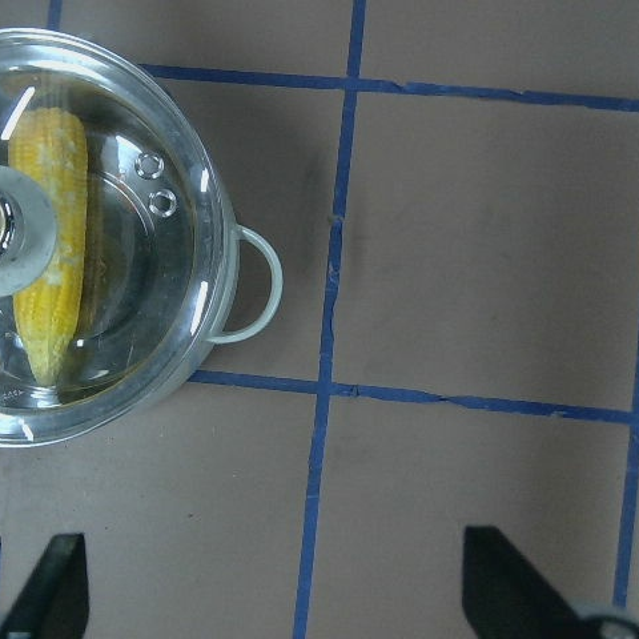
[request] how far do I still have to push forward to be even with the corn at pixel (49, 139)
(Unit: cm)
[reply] 25.3 cm
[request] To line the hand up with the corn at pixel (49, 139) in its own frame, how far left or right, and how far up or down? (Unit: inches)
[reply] 5.0 in left, then 6.0 in up
